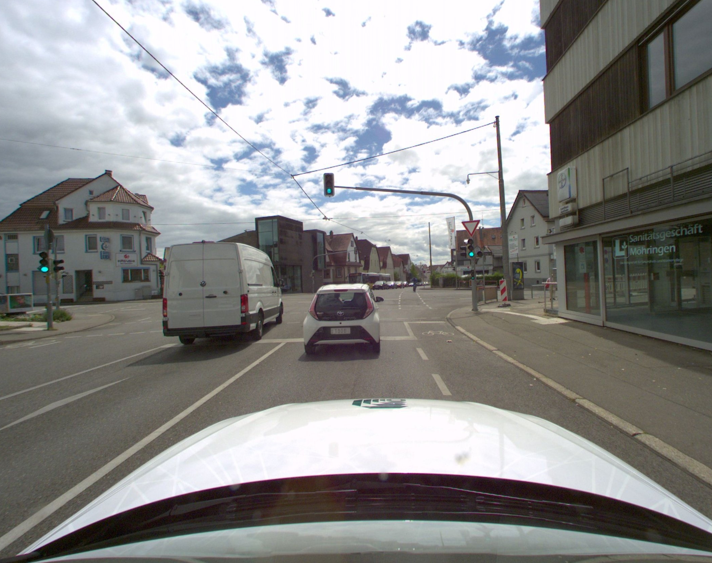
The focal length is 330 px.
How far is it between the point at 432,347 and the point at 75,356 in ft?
28.2

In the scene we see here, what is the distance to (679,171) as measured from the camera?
545 centimetres

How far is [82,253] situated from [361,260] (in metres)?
48.9

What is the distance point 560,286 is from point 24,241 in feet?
153

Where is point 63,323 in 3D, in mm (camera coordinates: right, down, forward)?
(-13465, 1904, 16074)

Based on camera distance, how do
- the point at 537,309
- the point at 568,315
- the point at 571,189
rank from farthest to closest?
the point at 537,309, the point at 568,315, the point at 571,189

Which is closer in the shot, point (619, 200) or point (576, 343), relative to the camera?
point (576, 343)

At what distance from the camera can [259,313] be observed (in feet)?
30.8

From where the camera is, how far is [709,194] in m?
4.72

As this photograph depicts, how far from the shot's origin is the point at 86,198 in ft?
119

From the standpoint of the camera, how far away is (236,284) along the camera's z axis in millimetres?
7767

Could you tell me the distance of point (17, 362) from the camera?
7.97 meters

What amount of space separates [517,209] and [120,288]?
48.7m

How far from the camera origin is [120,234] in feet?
116

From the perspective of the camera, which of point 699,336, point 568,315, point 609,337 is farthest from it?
point 568,315

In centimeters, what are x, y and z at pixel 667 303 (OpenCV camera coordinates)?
(1025, 72, 1016)

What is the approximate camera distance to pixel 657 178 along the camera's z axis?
5883 mm

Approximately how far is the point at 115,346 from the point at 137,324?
6660mm

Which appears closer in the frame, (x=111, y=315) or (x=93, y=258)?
(x=111, y=315)

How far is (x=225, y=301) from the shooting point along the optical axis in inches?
302

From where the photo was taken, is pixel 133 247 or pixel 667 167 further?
pixel 133 247

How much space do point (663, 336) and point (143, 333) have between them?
590 inches

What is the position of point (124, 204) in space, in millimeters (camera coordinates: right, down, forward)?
(-24182, -7938, 35796)
